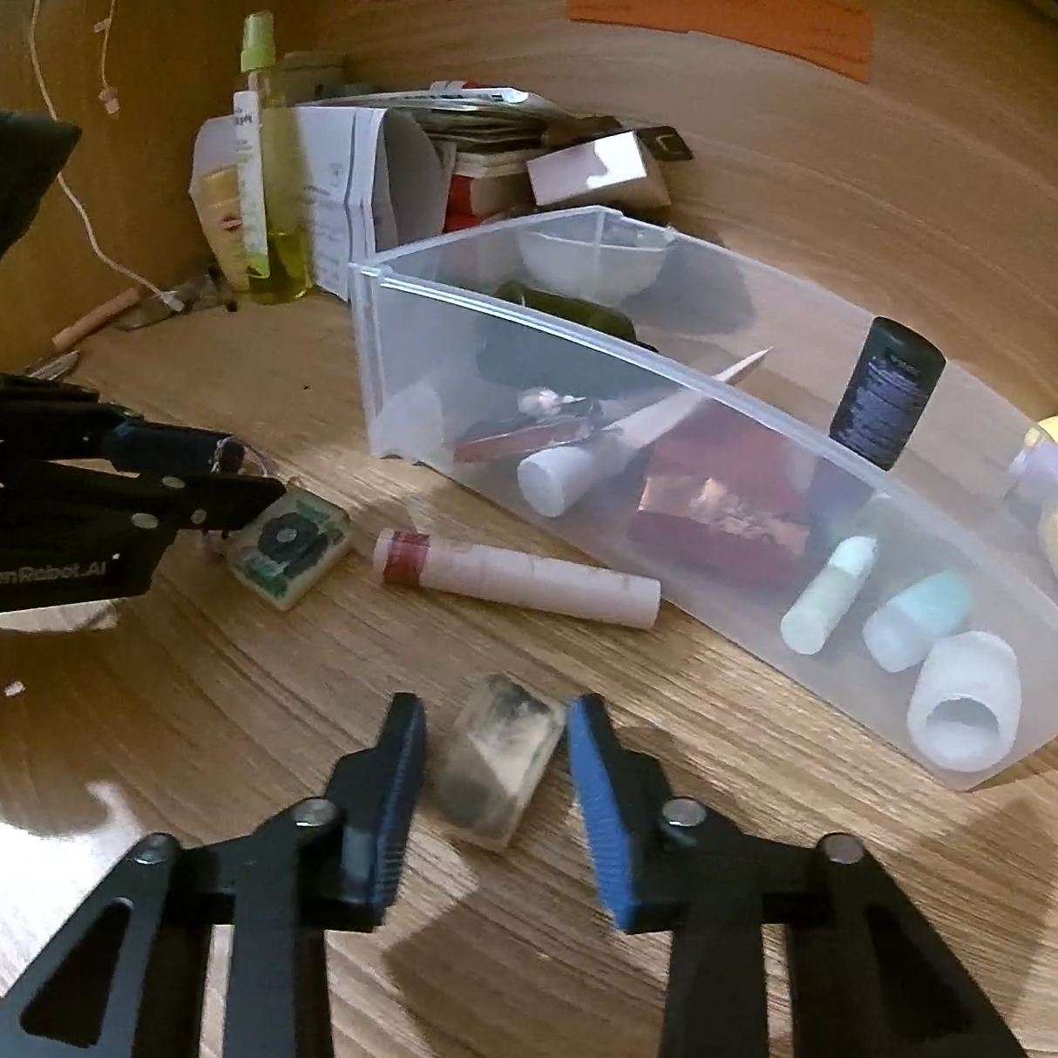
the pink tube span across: 0.016 m
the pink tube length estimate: 0.084 m
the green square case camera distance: 0.156 m
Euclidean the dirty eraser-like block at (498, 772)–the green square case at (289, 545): 0.092 m
